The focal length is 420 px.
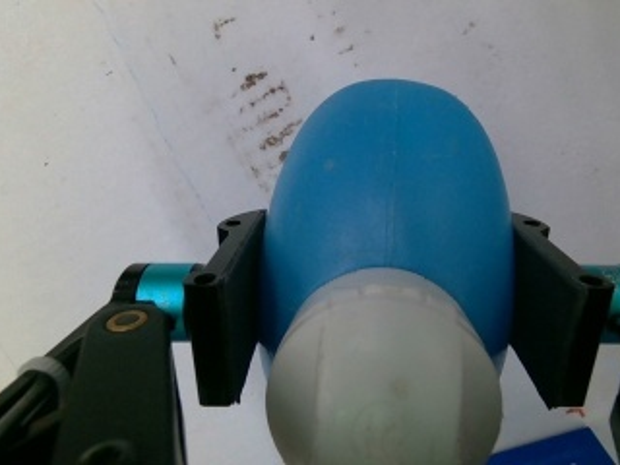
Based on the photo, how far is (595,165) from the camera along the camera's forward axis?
214mm

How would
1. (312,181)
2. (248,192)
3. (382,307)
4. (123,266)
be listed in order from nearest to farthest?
(382,307)
(312,181)
(248,192)
(123,266)

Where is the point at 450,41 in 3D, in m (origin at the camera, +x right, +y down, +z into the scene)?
(0.074, -0.100, 0.215)

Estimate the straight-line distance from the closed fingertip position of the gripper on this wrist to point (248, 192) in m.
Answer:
0.150

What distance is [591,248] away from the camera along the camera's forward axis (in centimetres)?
22.2

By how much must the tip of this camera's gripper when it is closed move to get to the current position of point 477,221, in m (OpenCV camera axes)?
(0.017, -0.010, -0.026)

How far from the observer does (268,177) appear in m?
0.246

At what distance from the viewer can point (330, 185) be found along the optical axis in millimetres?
88

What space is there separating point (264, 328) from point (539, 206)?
190mm

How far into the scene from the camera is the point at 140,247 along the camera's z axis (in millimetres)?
269

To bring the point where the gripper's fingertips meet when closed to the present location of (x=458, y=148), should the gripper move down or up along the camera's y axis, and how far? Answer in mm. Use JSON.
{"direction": "up", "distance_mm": 26}

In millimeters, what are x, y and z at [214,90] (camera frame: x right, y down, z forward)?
(-54, -80, 242)

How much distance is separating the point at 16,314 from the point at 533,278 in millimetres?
323

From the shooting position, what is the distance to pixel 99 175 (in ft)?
0.866

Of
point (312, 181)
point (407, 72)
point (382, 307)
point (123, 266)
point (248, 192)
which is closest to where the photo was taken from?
point (382, 307)

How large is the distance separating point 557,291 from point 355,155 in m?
0.048

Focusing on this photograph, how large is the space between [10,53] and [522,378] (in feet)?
1.178

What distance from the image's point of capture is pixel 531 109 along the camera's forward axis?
0.214m

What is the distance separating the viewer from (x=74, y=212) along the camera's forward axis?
27.2 centimetres

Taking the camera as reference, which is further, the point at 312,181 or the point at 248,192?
the point at 248,192

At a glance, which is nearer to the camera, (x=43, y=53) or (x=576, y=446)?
(x=576, y=446)

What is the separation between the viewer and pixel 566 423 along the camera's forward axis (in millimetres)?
243

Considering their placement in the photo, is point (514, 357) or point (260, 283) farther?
point (514, 357)

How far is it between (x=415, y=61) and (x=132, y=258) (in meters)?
0.205

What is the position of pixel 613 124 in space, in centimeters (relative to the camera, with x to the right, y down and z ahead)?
(16.0, -5.7, 20.9)

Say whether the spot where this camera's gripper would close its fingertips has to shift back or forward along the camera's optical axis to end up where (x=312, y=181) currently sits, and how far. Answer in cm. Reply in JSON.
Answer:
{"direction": "back", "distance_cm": 2.1}

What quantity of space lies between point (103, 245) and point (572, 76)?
0.287m
